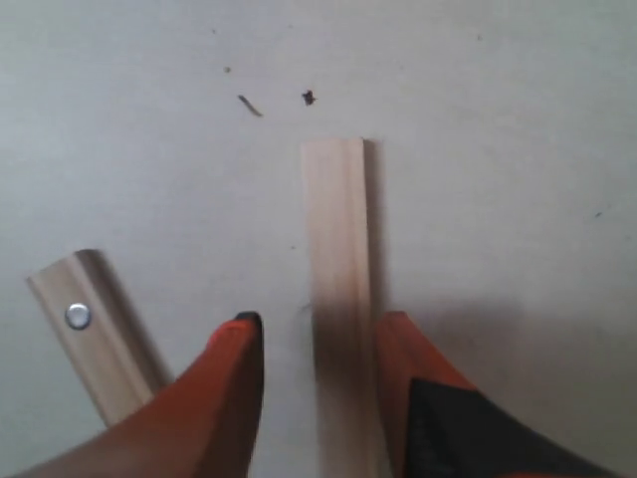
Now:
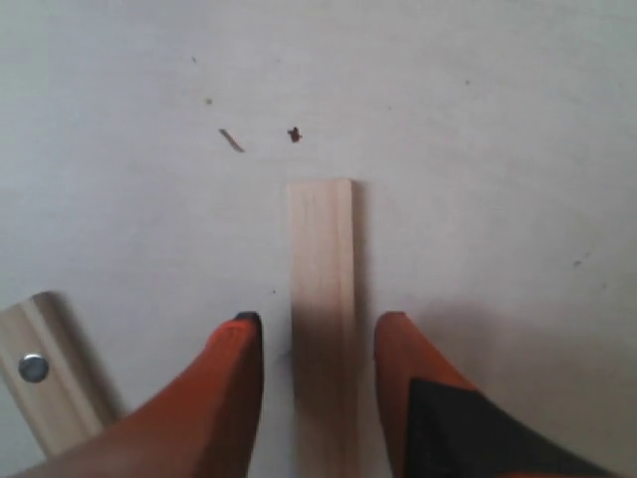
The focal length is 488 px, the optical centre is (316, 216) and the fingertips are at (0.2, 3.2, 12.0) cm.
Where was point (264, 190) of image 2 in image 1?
[280, 153]
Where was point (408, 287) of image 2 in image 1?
[423, 254]
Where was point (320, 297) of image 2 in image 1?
[336, 255]
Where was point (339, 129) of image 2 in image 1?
[351, 90]
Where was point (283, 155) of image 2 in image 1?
[297, 118]
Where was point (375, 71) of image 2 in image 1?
[386, 29]
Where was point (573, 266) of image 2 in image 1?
[594, 218]
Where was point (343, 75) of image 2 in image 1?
[354, 35]
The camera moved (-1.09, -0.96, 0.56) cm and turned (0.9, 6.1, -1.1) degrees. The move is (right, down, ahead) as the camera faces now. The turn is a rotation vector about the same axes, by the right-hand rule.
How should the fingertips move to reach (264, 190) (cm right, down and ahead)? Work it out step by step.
Same point in image 1: (280, 153)
Lens distortion: small
Without the rotation = (280, 153) rotated by (-0.9, -6.1, 1.1) degrees = (228, 159)
Shift in x = 228 − 264 = -36 px
Pixels from centre = 228 − 316 = -88 px
Depth = (focal length × move right − pixels from centre × move ahead) ÷ shift = (488 × (-1.09) − (-88) × 0.56) ÷ (-36) = (-531.92 − (-49.28)) ÷ (-36) = -482.64 ÷ (-36) = 13.4 cm
Right of the camera = (x − centre x) × depth ÷ focal length = (264 − 316) × 13.4 ÷ 488 = -1.4 cm
Down from the camera = (y − centre y) × depth ÷ focal length = (190 − 216) × 13.4 ÷ 488 = -0.7 cm
Offset = (right, down, depth) − fingertips = (-1.4, -0.7, 13.4) − (0.2, 3.2, 12.0) = (-1.6, -3.9, 1.4) cm
Is that point where the fingertips would close? no
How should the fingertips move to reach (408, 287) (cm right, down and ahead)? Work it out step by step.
Same point in image 1: (423, 254)
Lens distortion: small
Without the rotation = (423, 254) rotated by (-0.9, -6.1, 1.1) degrees = (369, 263)
Shift in x = 369 − 408 = -39 px
Pixels from centre = 369 − 316 = 53 px
Depth = (focal length × move right − pixels from centre × move ahead) ÷ shift = (488 × (-1.09) − 53 × 0.56) ÷ (-39) = (-531.92 − 29.68) ÷ (-39) = -561.6 ÷ (-39) = 14.4 cm
Right of the camera = (x − centre x) × depth ÷ focal length = (408 − 316) × 14.4 ÷ 488 = 2.7 cm
Down from the camera = (y − centre y) × depth ÷ focal length = (287 − 216) × 14.4 ÷ 488 = 2.1 cm
Offset = (right, down, depth) − fingertips = (2.7, 2.1, 14.4) − (0.2, 3.2, 12.0) = (2.5, -1.1, 2.4) cm
Is that point where the fingertips would close? no
